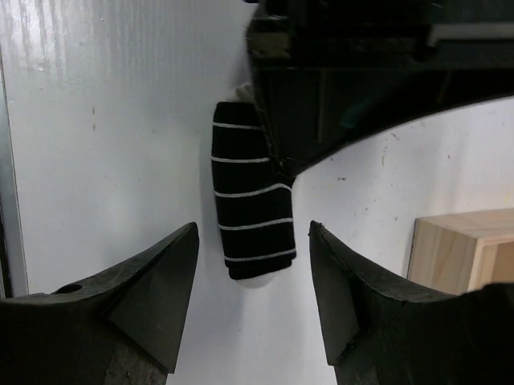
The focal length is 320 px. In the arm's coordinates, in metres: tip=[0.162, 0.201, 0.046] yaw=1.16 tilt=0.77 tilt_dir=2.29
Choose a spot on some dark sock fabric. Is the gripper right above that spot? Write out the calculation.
Dark sock fabric: pixel (252, 194)
Going straight down, the gripper lands at: (247, 226)
Offset right in the picture ≈ 0.003 m
Offset up in the picture ≈ 0.016 m
Picture right, in the arm's axes = (cos(yaw), sin(yaw)) = (cos(1.16), sin(1.16)) = (0.399, 0.917)
Picture up, in the arm's axes = (-sin(yaw), cos(yaw)) = (-0.917, 0.399)
Move = offset right * picture right + offset up * picture up = 0.003 * (0.399, 0.917) + 0.016 * (-0.917, 0.399) = (-0.013, 0.009) m
New position = tip + move = (0.162, 0.201) + (-0.013, 0.009) = (0.149, 0.210) m
Distance to move = sqrt((-0.013)^2 + 0.009^2) = 0.016 m
Lined up (within 0.02 m)? 0.016 < 0.02, so yes
